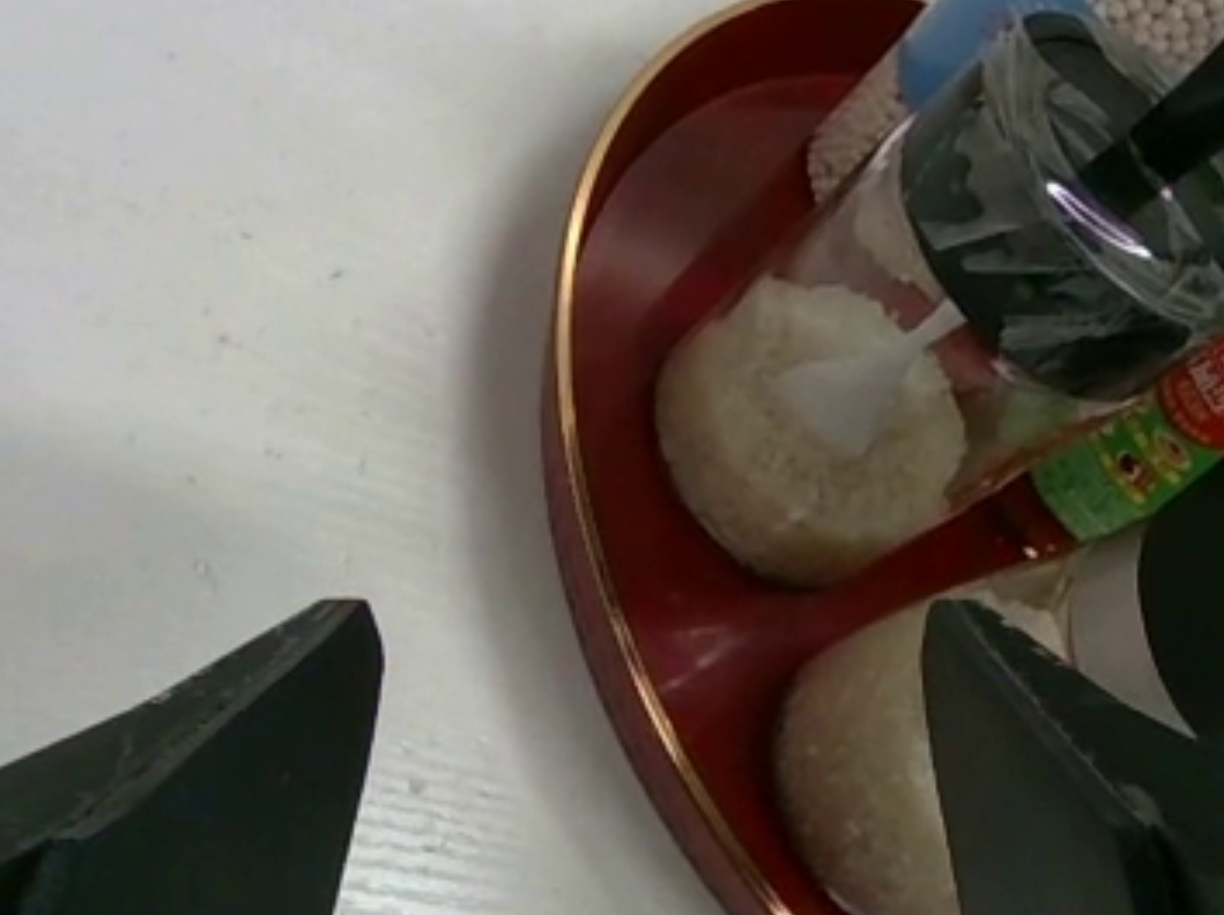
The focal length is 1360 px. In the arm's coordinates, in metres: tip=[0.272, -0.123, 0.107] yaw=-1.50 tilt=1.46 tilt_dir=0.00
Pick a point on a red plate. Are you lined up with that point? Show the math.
Red plate: at (695, 181)
Where the gripper would land if it went straight down: (346, 846)
Gap right in the picture ≈ 0.059 m
Gap up in the picture ≈ 0.165 m
Picture right, in the arm's axes = (cos(yaw), sin(yaw)) = (cos(-1.50), sin(-1.50)) = (0.071, -0.997)
Picture up, in the arm's axes = (-sin(yaw), cos(yaw)) = (0.997, 0.071)
Move = gap right × picture right + gap up × picture up = 0.059 × (0.071, -0.997) + 0.165 × (0.997, 0.071) = (0.169, -0.047) m
New position = tip + move = (0.272, -0.123) + (0.169, -0.047) = (0.441, -0.170) m
Length of the move = √(0.169² + (-0.047)²) = 0.175 m
Lined up (within 0.02 m)? 0.175 ≥ 0.02, so no
